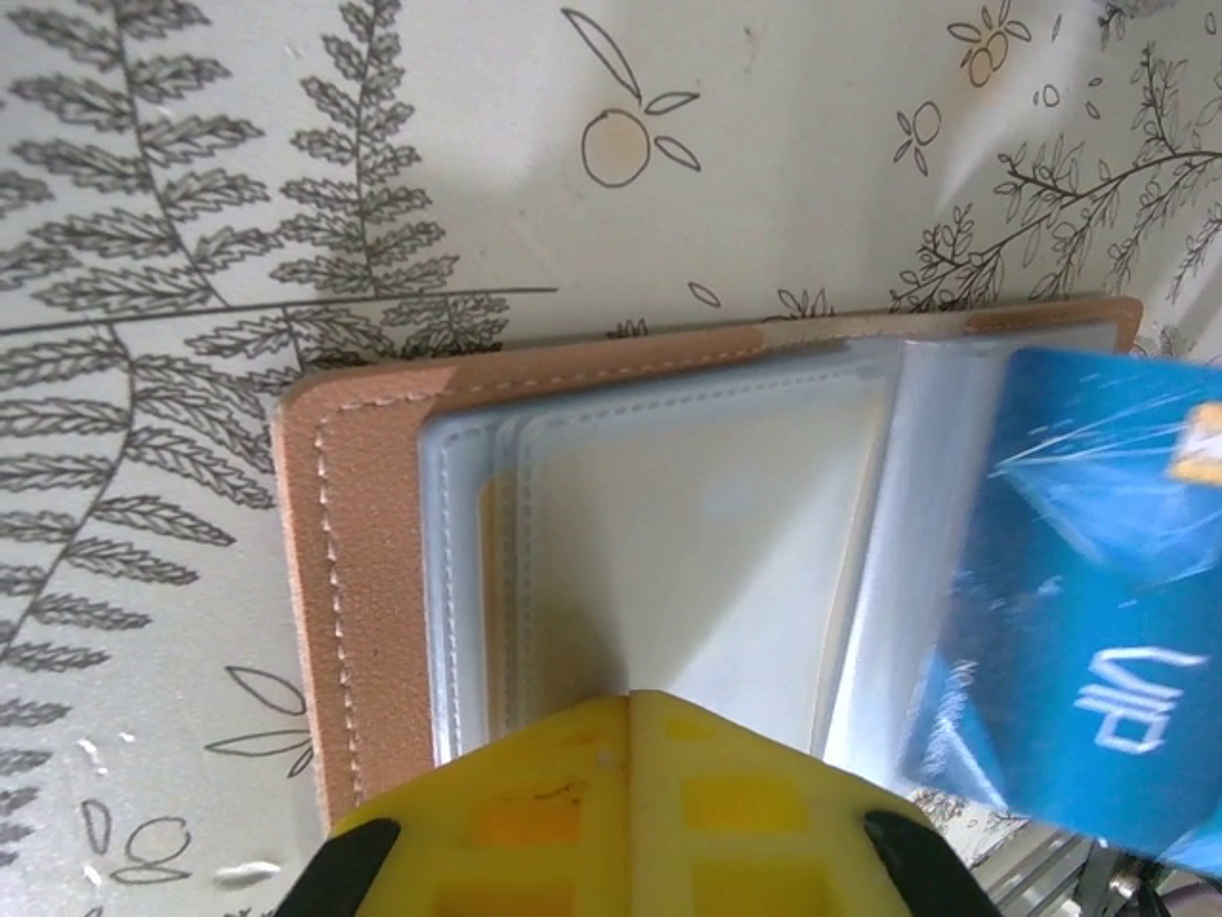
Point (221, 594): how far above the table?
It's 0.0 cm up.
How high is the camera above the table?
It's 7.2 cm up.
